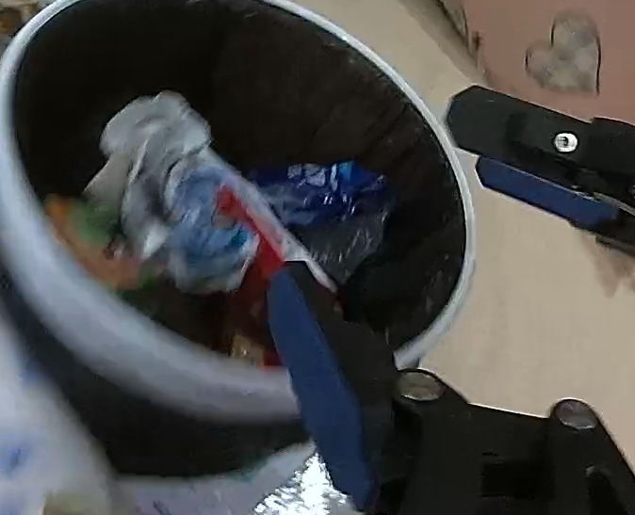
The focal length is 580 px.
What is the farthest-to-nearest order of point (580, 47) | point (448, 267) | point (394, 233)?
point (580, 47) → point (394, 233) → point (448, 267)

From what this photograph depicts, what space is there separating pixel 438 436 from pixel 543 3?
4.677ft

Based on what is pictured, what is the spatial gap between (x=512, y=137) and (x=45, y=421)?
6.19 inches

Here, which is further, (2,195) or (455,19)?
(455,19)

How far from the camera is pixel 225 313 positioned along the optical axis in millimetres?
227

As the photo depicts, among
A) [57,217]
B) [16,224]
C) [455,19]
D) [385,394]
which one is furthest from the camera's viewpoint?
[455,19]

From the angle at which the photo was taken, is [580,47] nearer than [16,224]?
No

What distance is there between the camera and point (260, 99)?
31.0 cm

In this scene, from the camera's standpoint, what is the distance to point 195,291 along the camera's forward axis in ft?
0.64

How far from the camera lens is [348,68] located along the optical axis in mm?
286

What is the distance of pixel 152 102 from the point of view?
21.3cm

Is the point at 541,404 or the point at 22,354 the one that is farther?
the point at 541,404

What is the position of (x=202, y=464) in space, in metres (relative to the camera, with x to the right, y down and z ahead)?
(-0.040, 0.083, 0.218)

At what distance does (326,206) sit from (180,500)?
22.7 cm

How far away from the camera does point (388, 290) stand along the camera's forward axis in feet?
0.88

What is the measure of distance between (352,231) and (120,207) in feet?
0.38

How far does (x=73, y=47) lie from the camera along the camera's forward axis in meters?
0.21

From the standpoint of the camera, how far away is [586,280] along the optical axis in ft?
3.98

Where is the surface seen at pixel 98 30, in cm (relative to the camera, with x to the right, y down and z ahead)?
(-9.3, -9.8, 22.5)

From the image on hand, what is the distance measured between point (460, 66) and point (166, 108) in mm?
1366

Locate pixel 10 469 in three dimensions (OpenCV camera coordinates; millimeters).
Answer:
(-82, 66, 145)

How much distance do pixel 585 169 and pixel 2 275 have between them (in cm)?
18.0

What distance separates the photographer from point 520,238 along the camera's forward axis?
1.18 meters
